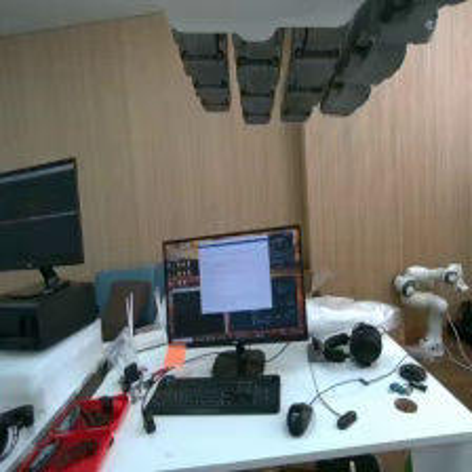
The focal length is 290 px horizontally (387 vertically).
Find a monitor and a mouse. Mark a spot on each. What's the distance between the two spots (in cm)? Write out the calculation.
Monitor: at (239, 291), depth ≈ 110.1 cm
Mouse: at (298, 418), depth ≈ 78.8 cm
Difference across the image ≈ 27.0 cm
Depth difference = 110.1 − 78.8 = 31.3 cm
Straight-line distance = √(difference across the image² + depth difference²) = √(27.0² + 31.3²) = 41.3 cm
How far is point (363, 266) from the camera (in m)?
2.620
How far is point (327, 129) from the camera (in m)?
2.560
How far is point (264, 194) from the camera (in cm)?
280.4
